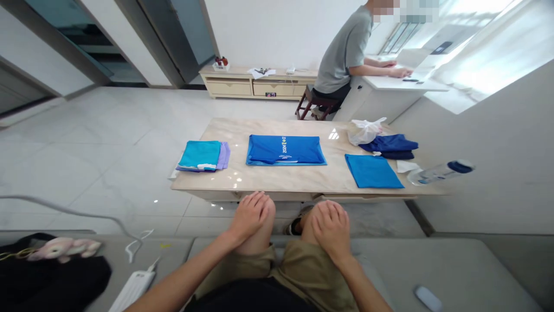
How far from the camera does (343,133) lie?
932mm

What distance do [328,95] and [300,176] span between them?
114.8 centimetres

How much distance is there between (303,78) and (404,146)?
1.733 metres

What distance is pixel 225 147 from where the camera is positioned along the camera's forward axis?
765mm

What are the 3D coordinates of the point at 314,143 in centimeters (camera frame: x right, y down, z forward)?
(24.6, -11.1, 83.6)

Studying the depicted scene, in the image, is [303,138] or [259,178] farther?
[303,138]

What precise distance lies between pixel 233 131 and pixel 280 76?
4.796ft

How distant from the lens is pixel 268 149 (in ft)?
2.580

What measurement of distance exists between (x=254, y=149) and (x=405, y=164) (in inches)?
33.99

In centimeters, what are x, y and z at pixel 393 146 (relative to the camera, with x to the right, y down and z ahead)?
(69.4, -7.9, 78.7)

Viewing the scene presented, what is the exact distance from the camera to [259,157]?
734mm

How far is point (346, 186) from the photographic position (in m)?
0.647

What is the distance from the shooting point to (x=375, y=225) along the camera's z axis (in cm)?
89.3

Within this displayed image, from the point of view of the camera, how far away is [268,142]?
0.827 m

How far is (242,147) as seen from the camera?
2.590 feet

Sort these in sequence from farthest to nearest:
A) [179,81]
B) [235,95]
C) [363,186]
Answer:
1. [179,81]
2. [235,95]
3. [363,186]

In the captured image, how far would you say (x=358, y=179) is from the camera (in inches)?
26.49

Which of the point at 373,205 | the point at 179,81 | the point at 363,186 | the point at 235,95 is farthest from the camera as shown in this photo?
the point at 179,81

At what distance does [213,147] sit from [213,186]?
0.270m

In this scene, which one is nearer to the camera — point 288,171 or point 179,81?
point 288,171

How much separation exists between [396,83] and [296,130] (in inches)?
29.75

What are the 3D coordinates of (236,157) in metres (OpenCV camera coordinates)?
(-0.212, 0.006, 0.744)
